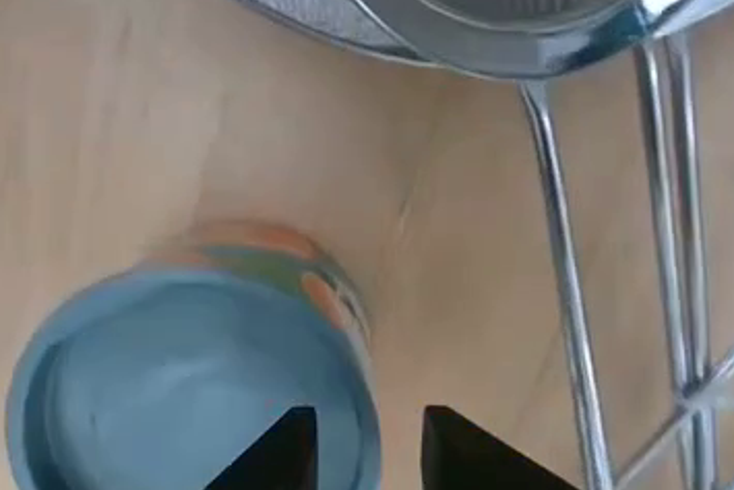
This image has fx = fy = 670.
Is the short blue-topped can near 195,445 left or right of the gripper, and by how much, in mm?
Left by 29 mm
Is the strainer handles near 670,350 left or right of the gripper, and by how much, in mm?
Right by 80 mm
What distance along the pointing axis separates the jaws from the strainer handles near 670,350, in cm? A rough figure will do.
5 cm
